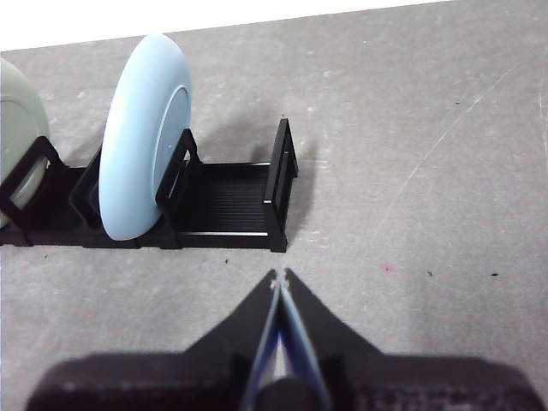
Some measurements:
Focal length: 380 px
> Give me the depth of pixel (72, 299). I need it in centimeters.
The camera is 39.4 centimeters from pixel (72, 299).
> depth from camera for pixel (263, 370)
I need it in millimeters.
It's about 92 millimeters away.
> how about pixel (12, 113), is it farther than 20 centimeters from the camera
yes
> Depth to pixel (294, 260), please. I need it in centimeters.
About 38.1 centimeters from the camera.
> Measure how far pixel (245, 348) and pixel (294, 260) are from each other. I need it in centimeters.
Roughly 30.3 centimeters in a straight line.
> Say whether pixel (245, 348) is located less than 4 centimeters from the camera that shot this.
no
